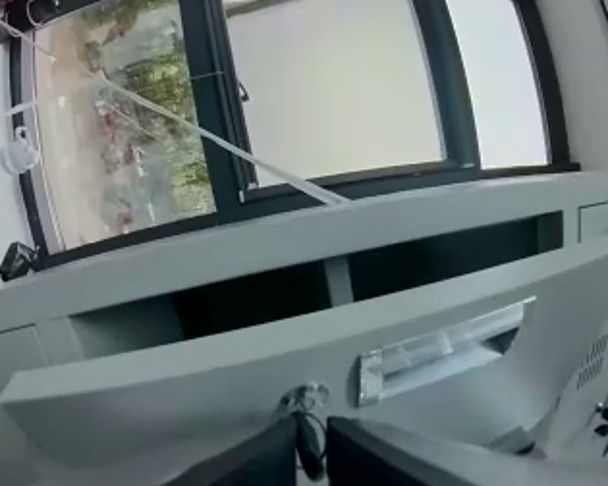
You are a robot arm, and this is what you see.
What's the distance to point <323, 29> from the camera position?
96 cm
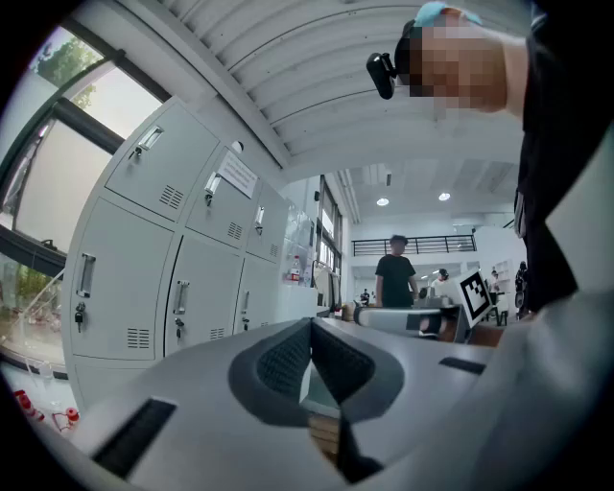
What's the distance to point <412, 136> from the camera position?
105 cm
